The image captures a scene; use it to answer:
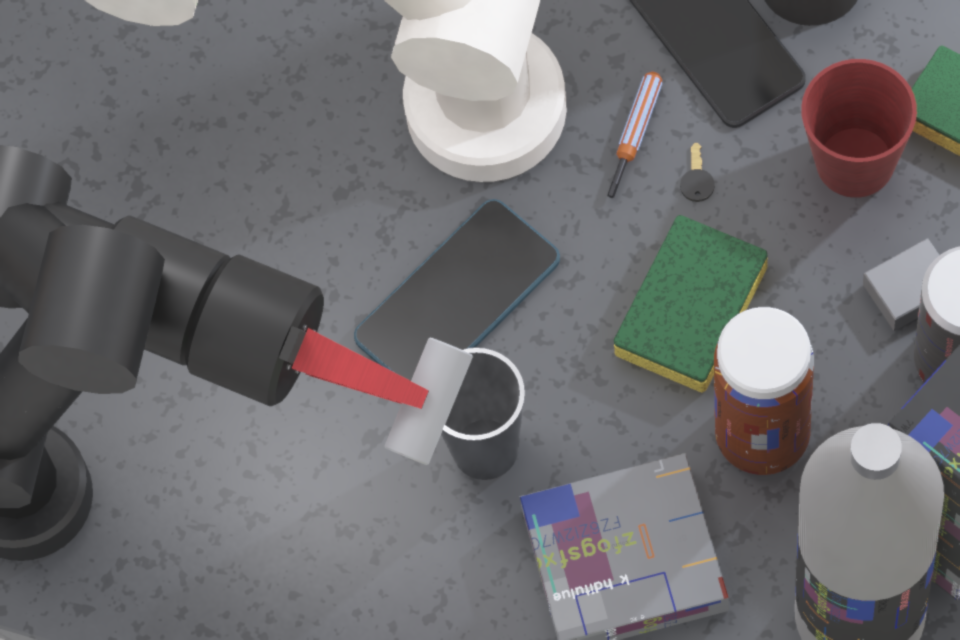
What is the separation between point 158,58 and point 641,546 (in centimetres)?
52.6

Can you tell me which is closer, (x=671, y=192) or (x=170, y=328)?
(x=170, y=328)

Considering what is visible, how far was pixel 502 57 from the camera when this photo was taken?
237.1cm

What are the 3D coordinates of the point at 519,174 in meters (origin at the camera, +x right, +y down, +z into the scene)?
(0.028, -0.104, 2.540)

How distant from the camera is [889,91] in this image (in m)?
2.477

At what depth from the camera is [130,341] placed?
2.082 metres

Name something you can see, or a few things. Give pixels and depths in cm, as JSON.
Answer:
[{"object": "screwdriver", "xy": [636, 125], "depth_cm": 253.4}, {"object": "sponge", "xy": [689, 302], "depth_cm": 246.5}]

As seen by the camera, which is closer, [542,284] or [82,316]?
[82,316]

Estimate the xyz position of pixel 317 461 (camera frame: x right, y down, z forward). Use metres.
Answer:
(-0.113, 0.098, 2.464)

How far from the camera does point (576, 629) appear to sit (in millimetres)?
2373

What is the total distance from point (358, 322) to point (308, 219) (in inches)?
3.50

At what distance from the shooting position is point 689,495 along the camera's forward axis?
2.405 meters

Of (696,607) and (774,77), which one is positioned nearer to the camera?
(696,607)

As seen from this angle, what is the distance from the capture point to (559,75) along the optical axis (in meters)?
2.531

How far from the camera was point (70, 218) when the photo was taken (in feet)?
7.096

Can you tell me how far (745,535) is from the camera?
242.2cm

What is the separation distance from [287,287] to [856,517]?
0.370m

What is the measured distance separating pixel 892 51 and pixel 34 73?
0.624m
